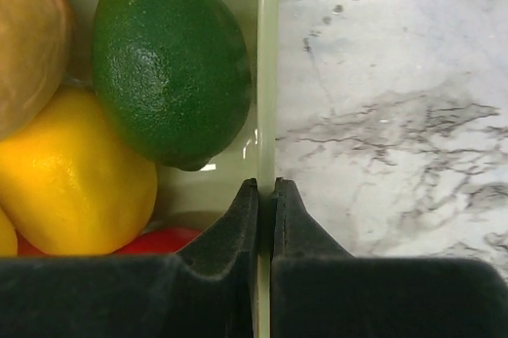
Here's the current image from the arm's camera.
width of the dark green fruit at column 173, row 80 ... 7.0 centimeters.
distance camera to the lemon at column 77, row 192 ... 15.2 centimeters.
the dark green fruit at column 173, row 80 z distance from camera ... 13.5 centimeters.
the lemon at column 77, row 192 → the dark green fruit at column 173, row 80 length ... 6.3 centimeters.
